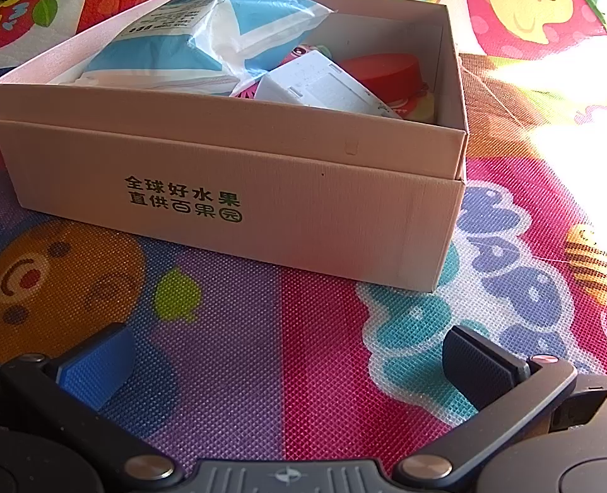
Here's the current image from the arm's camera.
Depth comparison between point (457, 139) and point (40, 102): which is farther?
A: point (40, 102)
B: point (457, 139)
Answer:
A
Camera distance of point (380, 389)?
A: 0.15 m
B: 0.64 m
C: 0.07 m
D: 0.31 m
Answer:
A
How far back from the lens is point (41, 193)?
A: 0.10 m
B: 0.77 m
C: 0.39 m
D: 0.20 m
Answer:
D
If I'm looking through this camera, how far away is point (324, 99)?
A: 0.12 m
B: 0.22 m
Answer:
B
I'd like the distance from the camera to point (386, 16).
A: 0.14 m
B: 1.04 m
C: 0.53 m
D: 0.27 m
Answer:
D
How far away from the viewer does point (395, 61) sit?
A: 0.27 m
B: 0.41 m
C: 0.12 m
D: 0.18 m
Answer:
A
